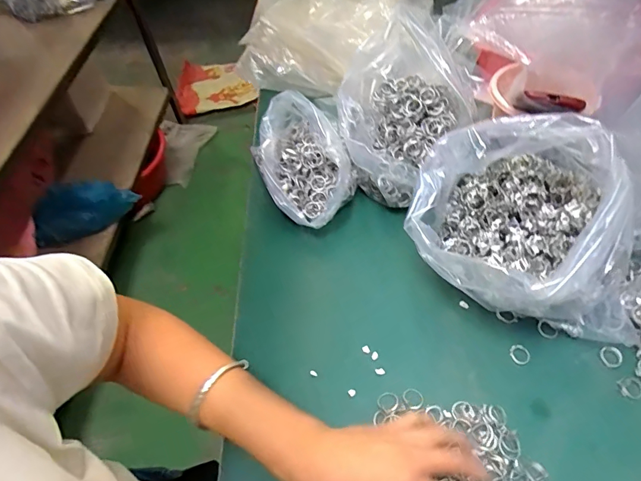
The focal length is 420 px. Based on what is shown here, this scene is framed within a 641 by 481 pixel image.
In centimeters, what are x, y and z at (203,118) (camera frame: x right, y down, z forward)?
(-50.7, -53.2, 188.6)

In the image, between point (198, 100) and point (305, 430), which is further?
point (198, 100)

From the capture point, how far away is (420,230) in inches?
16.65

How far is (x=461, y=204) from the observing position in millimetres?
480

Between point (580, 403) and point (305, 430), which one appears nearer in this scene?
point (305, 430)

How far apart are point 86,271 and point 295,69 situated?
523mm

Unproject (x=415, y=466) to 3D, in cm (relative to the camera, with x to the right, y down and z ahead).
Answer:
(6.9, 16.3, 29.2)

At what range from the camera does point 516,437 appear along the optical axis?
14.77 inches

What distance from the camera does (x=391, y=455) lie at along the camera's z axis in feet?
0.979

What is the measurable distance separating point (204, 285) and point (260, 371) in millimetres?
1109

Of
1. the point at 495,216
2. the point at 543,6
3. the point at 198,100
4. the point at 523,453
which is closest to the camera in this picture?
the point at 523,453

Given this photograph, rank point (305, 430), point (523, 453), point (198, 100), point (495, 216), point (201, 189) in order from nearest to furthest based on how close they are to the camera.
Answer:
point (305, 430), point (523, 453), point (495, 216), point (201, 189), point (198, 100)

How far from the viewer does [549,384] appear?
16.27 inches

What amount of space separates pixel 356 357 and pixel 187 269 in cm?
120.6

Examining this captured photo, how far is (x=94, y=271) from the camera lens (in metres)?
0.317

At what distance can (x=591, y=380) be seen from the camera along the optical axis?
1.349 ft

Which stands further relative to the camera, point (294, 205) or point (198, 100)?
point (198, 100)

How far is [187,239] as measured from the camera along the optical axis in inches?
61.57

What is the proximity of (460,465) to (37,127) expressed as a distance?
164.9 centimetres

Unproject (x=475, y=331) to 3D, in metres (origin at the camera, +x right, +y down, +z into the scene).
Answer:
(0.175, 0.103, 0.459)

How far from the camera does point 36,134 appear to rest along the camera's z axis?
1.463 meters

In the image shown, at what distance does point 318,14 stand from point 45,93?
0.724 meters

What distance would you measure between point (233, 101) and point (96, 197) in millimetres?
859
